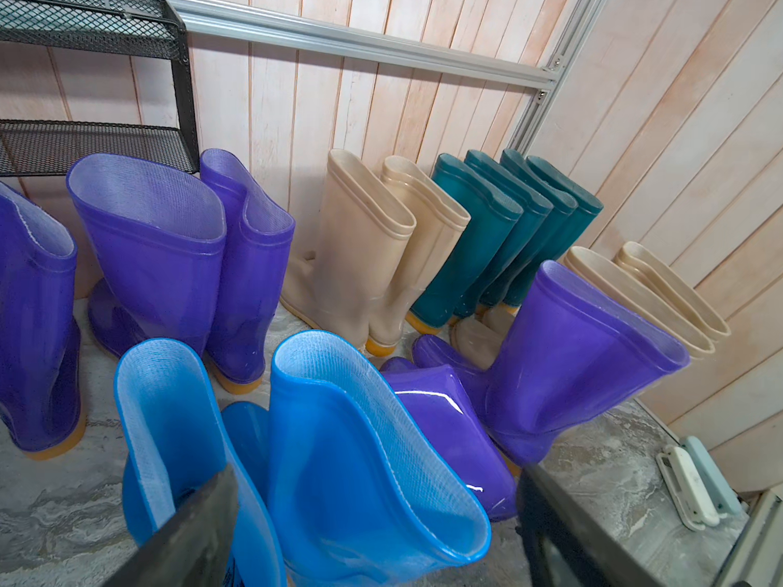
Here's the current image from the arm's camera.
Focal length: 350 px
Input: Should the robot shift its gripper right or left to close the space between the gripper and the purple rain boot seen at <259, 223>?
Output: left
Input: What is the camera-frame offset (left/right, up/down, forward/back) of the glossy purple rubber boot seen at <149, 210> relative to the purple rain boot seen at <259, 223>? I need it in cm.
Output: left by 8.9; up by 0.8; back by 1.5
